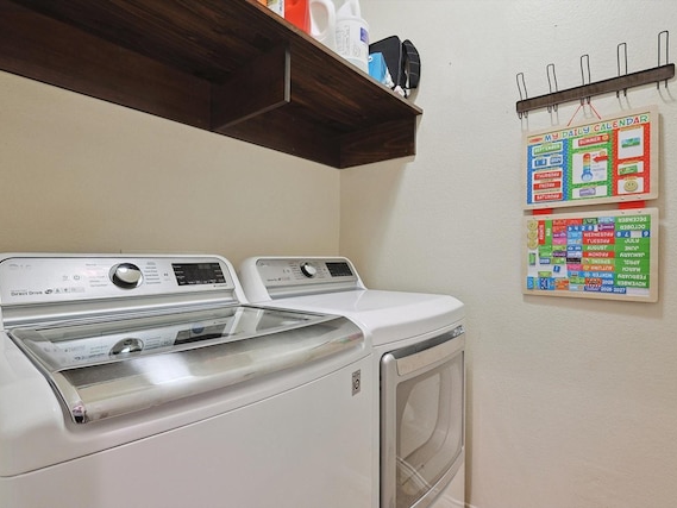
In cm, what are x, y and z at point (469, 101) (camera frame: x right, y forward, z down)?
(49, 135, -57)

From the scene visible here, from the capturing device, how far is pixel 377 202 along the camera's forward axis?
1.63 meters

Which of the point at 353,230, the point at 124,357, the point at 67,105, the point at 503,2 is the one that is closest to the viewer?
the point at 124,357

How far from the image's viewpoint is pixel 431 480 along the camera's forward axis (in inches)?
41.3

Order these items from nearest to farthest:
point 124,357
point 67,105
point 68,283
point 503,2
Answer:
point 124,357
point 68,283
point 67,105
point 503,2

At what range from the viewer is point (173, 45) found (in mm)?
1042

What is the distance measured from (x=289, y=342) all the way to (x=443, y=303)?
2.11ft

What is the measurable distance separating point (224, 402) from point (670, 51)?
1407 mm

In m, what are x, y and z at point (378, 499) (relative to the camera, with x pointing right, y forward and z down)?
(0.09, 0.83, 0.57)

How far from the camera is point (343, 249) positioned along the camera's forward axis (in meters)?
1.78

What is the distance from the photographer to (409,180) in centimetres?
151

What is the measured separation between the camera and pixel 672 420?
3.21 feet

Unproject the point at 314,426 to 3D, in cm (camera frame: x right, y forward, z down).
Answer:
(-4, 65, 31)

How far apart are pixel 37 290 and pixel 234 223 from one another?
67cm

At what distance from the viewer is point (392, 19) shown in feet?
5.15

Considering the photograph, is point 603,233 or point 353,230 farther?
point 353,230

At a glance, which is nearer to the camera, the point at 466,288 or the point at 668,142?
the point at 668,142

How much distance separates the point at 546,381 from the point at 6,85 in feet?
5.68

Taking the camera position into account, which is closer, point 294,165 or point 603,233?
point 603,233

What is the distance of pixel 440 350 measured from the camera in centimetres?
101

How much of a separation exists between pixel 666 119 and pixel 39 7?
5.43 ft

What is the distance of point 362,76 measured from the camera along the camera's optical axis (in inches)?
47.2

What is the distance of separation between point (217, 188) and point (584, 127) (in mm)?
1215
